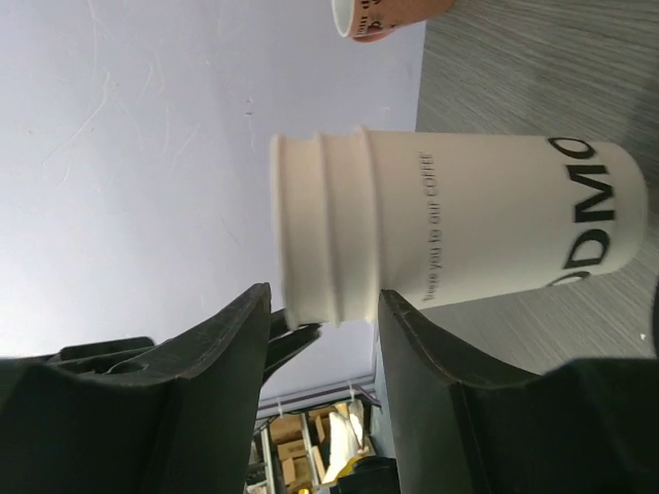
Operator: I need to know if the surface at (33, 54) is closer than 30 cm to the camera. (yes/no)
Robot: No.
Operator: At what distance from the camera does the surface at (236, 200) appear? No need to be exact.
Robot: Around 51 cm.
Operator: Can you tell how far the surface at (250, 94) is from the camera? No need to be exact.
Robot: Around 44 cm.
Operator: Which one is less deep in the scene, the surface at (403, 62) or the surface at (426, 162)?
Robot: The surface at (426, 162).
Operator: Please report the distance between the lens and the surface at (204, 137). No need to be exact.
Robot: Around 45 cm.
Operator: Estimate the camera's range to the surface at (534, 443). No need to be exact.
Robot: Around 4 cm.
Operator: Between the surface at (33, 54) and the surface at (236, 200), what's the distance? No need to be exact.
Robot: Around 24 cm.
